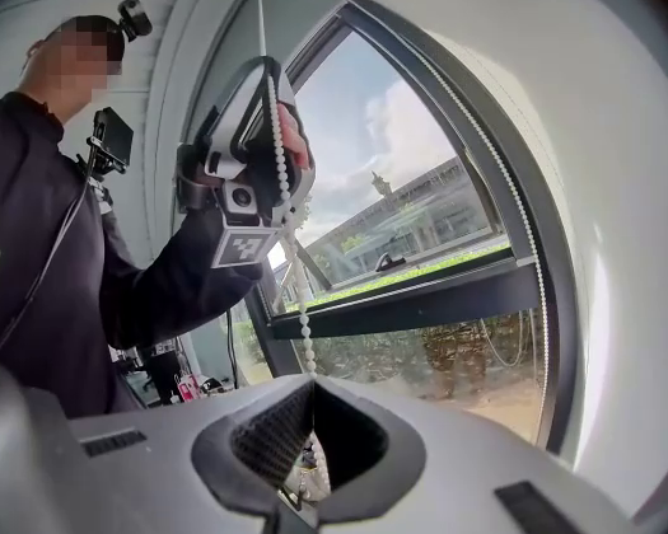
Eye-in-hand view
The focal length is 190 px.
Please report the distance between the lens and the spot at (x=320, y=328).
The spot at (x=320, y=328) sits about 56.4 cm away.
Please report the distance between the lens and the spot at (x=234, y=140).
The spot at (x=234, y=140) sits about 14.7 cm away.
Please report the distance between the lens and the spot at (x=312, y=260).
The spot at (x=312, y=260) sits about 95.2 cm away.
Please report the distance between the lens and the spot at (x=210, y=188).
The spot at (x=210, y=188) sits about 15.2 cm away.
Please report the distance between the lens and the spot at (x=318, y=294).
The spot at (x=318, y=294) sits about 101.7 cm away.
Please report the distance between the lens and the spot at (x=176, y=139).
The spot at (x=176, y=139) sits about 105.5 cm away.
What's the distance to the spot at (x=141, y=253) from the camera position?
Estimated at 262.9 cm.
